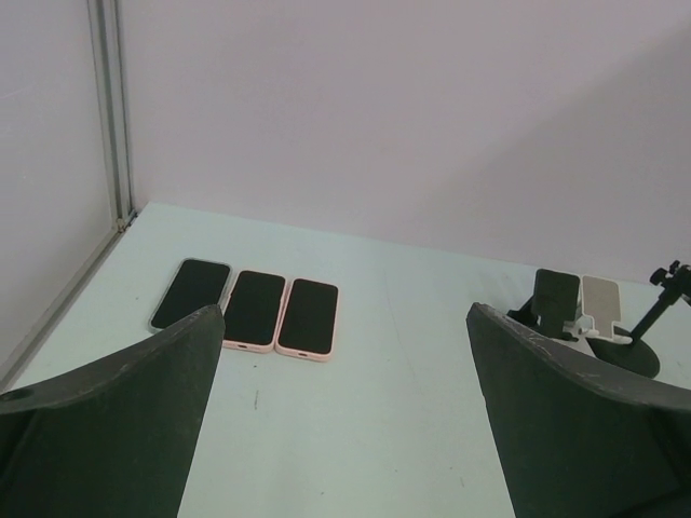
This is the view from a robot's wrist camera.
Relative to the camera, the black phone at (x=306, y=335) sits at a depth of 56 cm.
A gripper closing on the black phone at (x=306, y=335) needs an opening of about 7 cm.
